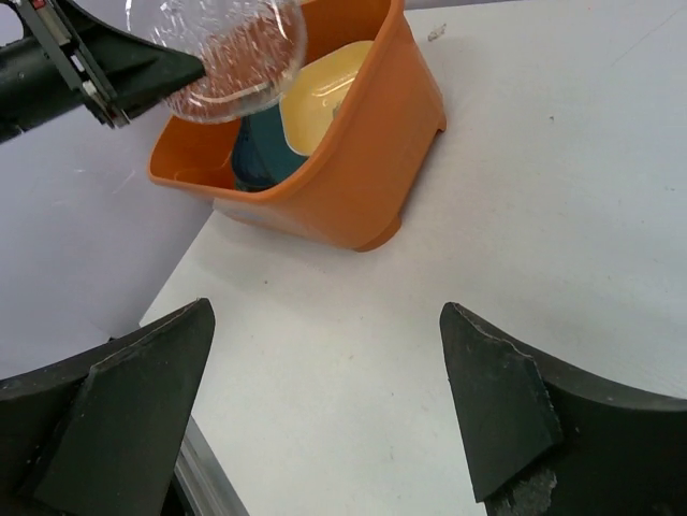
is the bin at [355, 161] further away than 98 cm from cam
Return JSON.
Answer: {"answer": false}
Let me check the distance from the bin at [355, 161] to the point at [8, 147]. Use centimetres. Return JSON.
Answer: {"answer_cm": 52.4}
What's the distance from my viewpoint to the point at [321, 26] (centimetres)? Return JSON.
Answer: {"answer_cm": 54.0}
